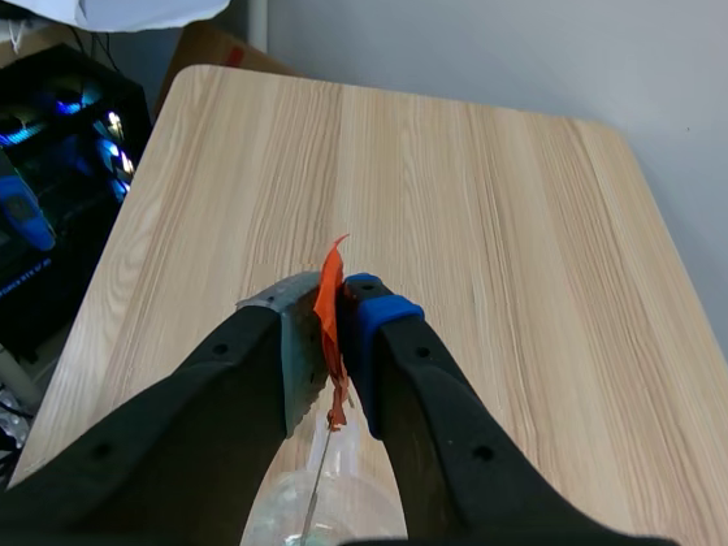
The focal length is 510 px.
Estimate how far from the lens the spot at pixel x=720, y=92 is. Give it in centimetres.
58.8 centimetres
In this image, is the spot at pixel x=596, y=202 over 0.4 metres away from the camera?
yep
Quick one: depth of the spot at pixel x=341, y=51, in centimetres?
92.0 centimetres
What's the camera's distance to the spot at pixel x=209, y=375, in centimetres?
8.0 centimetres
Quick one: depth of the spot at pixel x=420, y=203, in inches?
21.9 inches
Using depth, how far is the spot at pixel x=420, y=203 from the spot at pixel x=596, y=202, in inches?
8.6 inches
